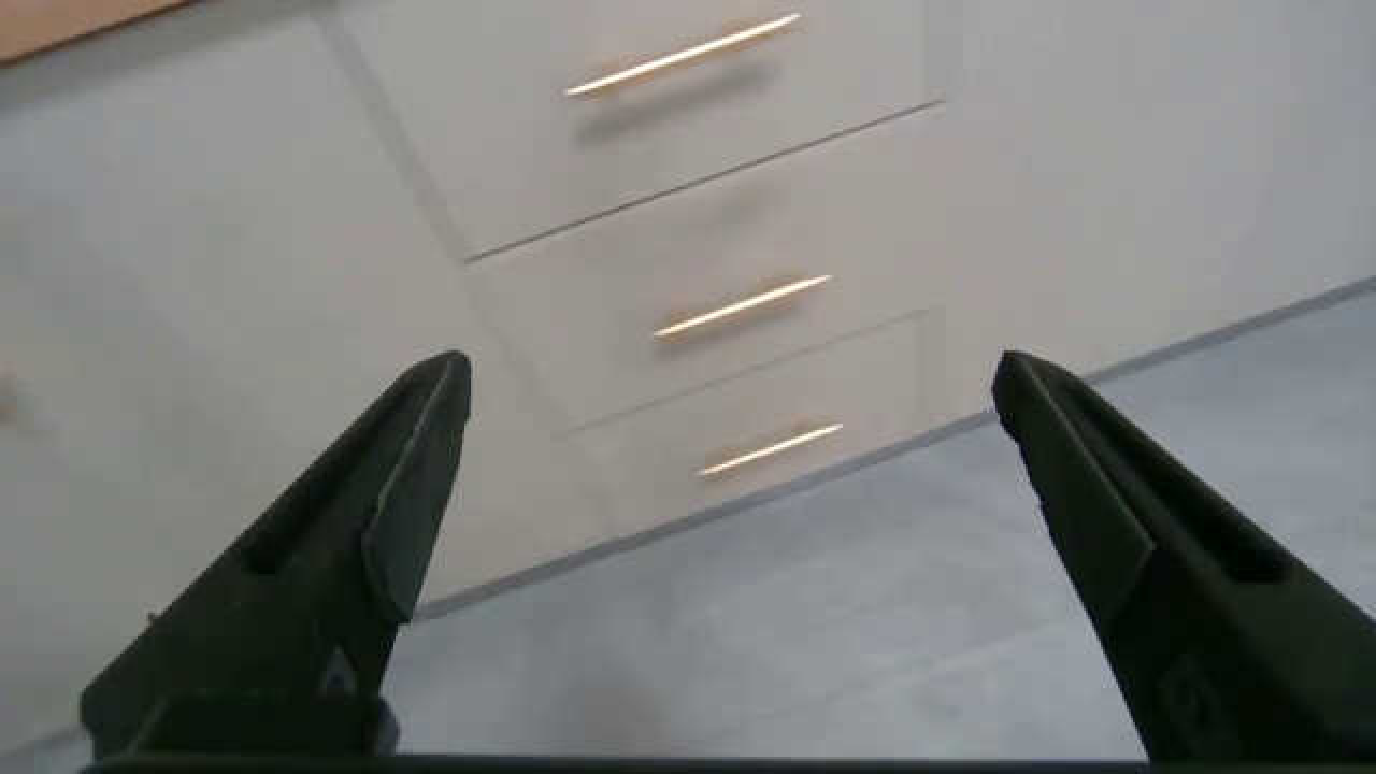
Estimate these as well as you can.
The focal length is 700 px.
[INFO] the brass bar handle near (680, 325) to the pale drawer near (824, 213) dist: 6.4 inches
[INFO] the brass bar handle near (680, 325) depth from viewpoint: 25.8 inches
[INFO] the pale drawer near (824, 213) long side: 16.1 inches
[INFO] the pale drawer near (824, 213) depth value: 24.3 inches
